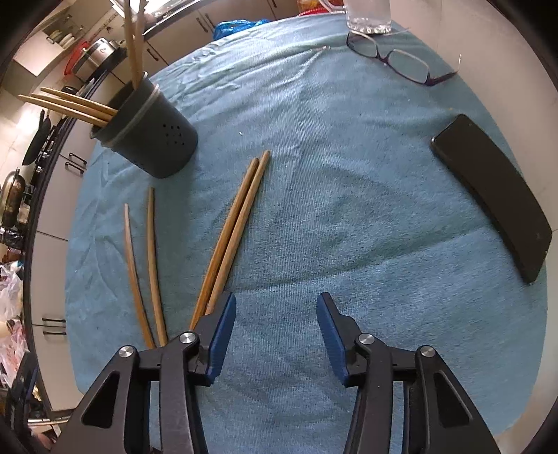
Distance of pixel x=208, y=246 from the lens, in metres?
The camera is 0.173 m from pixel x=208, y=246.

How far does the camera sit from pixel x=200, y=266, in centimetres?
Roughly 17.1 cm.

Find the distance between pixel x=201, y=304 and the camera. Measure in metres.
Looks like 0.156 m.

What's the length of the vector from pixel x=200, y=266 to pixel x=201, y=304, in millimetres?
Close to 33 mm.

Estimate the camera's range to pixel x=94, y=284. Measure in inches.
It's about 8.6 in away.

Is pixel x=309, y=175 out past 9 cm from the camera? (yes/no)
Yes.

